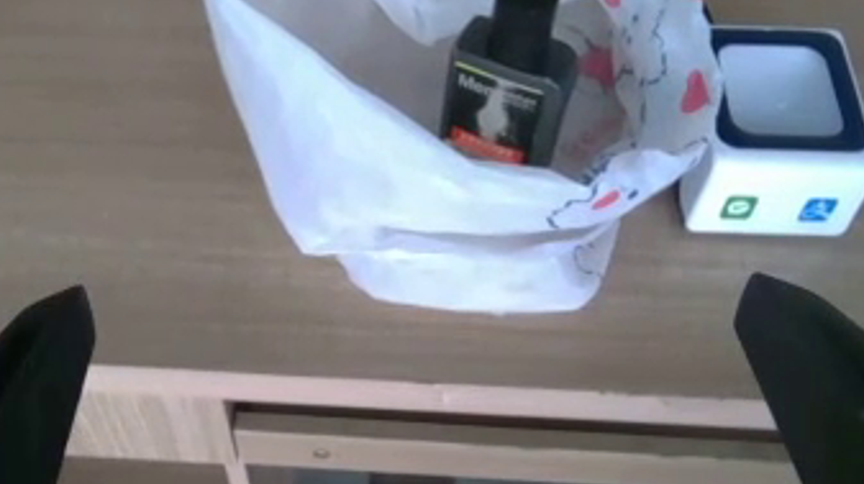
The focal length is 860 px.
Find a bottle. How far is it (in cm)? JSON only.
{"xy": [514, 72], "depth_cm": 42.8}
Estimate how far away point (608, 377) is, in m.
0.444
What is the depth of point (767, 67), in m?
0.486
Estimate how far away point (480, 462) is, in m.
0.545
